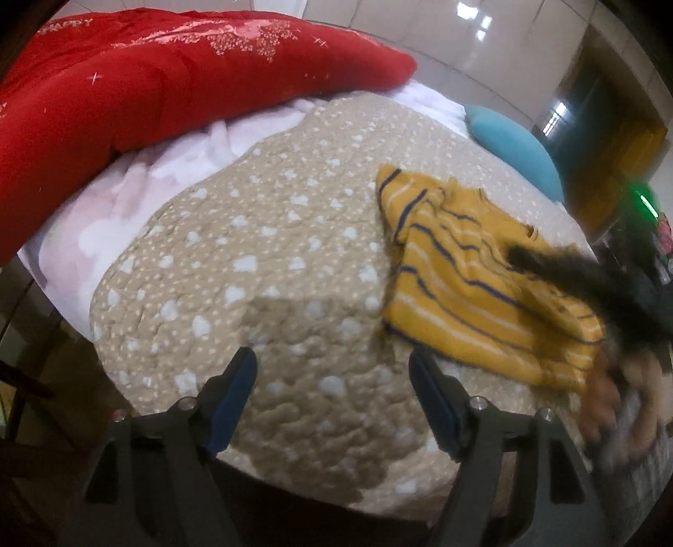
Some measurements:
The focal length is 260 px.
Which is nearer in depth, the surface at [495, 160] or the surface at [465, 411]? Answer in a sentence.
Checking the surface at [495, 160] against the surface at [465, 411], the one with less depth is the surface at [465, 411].
Which is nearer in depth, the surface at [421, 307] or the surface at [160, 332]? Answer in a sentence.
Checking the surface at [421, 307] against the surface at [160, 332], the one with less depth is the surface at [160, 332].
Which is nearer in depth, the surface at [396, 242] or the surface at [256, 421]? Answer in a sentence.
Checking the surface at [396, 242] against the surface at [256, 421], the one with less depth is the surface at [256, 421].
What's the distance from my viewpoint to the surface at [167, 229]? Answer in a sentence.
Along the camera's viewing axis, the surface at [167, 229] is 6.8 in out.
Checking: how far is the surface at [495, 160] from the surface at [396, 242]? Answer in a sentence.
Measured in 3D, the distance from the surface at [495, 160] to the surface at [396, 242] is 22.0 in.
